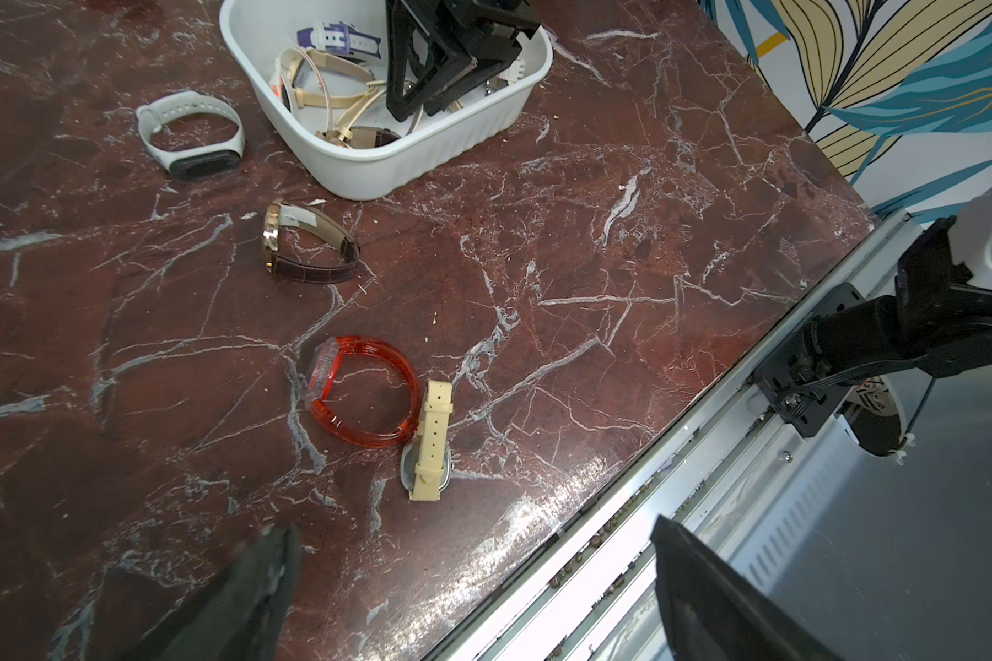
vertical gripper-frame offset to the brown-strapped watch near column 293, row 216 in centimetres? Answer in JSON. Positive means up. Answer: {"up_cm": 3.4}
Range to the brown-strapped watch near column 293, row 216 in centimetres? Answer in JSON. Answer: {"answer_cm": 27.4}
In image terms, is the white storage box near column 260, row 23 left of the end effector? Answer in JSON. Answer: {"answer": true}
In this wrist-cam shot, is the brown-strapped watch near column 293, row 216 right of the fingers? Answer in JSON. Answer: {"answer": false}
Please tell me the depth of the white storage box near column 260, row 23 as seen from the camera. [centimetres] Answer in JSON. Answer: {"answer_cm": 28.1}
